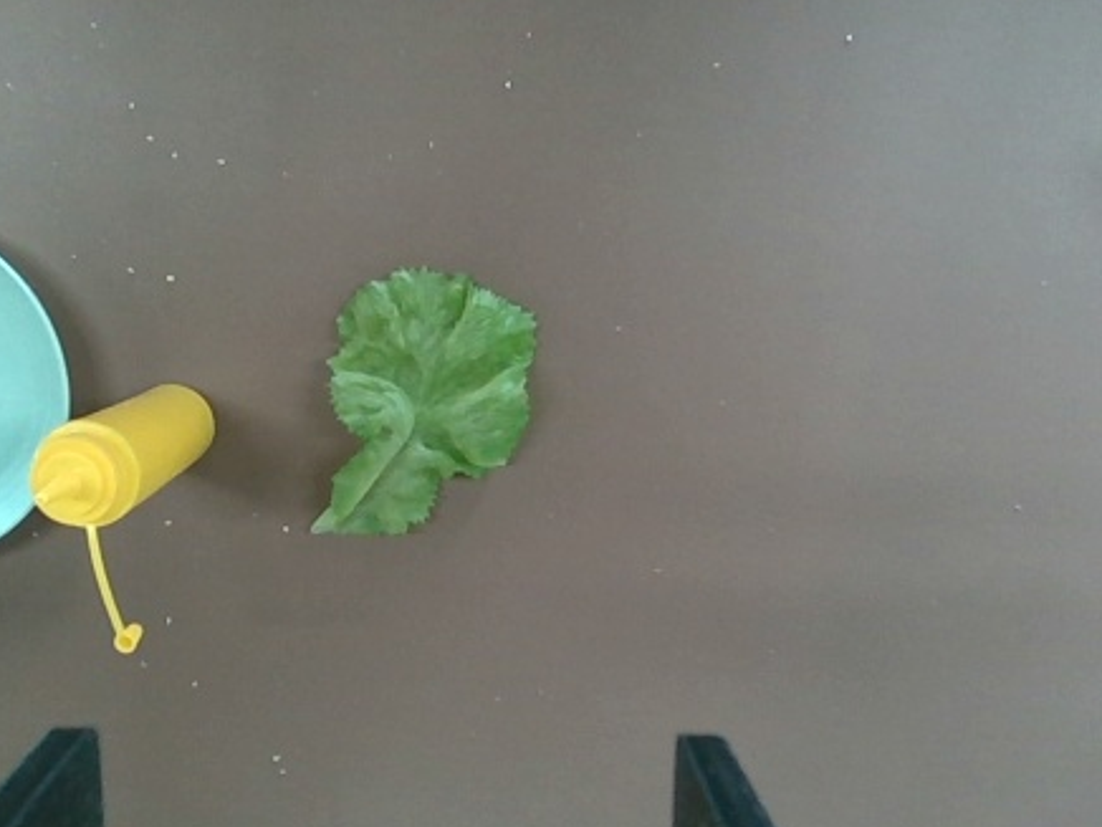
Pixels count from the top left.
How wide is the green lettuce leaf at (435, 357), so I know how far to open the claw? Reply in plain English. Just about 111 millimetres.
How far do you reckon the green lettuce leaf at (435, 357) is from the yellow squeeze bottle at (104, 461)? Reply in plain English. Just about 198 millimetres.
